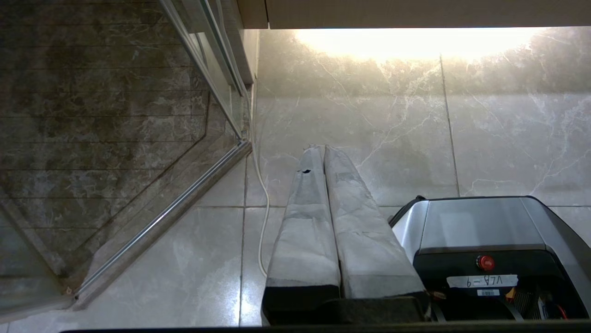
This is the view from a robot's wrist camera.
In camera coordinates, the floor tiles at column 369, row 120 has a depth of 873 mm.
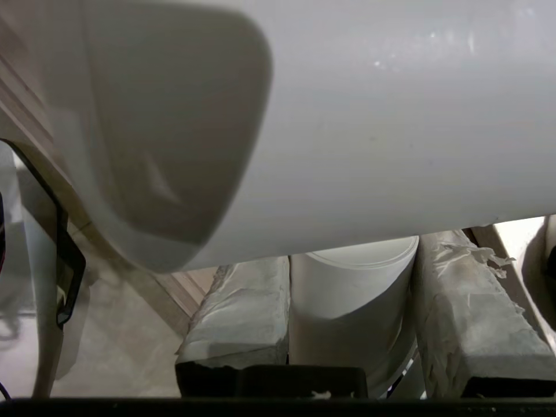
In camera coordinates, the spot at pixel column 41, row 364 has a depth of 804 mm.
